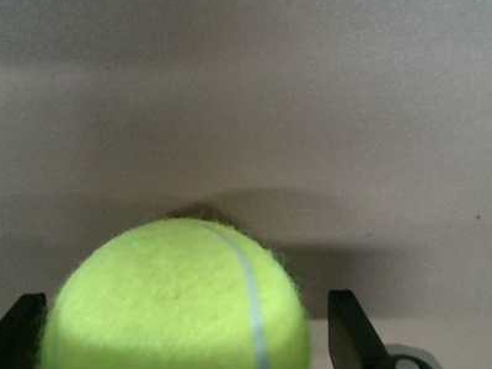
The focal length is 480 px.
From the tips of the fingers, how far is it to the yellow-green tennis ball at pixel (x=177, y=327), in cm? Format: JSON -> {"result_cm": 5.9}
